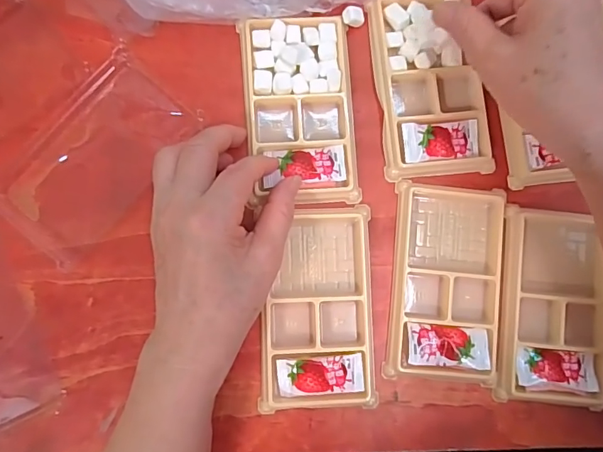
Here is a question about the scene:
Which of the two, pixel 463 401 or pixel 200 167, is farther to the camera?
pixel 463 401

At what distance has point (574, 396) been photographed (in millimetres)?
313

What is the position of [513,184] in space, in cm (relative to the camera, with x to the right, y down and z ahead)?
(15.6, -3.0, 32.9)

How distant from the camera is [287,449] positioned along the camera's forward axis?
0.305 metres

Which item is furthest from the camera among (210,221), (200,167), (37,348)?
(37,348)

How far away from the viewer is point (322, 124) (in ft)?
1.070

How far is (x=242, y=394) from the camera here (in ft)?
1.010

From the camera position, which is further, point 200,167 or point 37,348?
point 37,348

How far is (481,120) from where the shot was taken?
32.5 cm

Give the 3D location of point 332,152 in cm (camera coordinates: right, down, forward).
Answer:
(2.2, -5.2, 31.4)

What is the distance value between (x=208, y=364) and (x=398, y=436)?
0.483 feet

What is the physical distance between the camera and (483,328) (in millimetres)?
312

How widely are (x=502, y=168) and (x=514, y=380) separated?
150mm

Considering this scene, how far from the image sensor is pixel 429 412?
31.3 centimetres

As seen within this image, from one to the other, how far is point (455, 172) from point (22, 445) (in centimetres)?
34.6

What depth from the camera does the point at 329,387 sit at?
298 millimetres

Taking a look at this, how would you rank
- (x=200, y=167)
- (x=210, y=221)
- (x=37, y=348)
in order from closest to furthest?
(x=210, y=221), (x=200, y=167), (x=37, y=348)

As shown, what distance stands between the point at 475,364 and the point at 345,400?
0.300ft

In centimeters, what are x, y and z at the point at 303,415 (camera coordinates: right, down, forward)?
(0.1, 13.0, 30.7)

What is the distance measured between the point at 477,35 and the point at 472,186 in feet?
0.345

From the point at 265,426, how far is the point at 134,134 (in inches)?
8.88

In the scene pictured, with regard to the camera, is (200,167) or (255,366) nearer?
(200,167)

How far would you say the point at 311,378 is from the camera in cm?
29.8
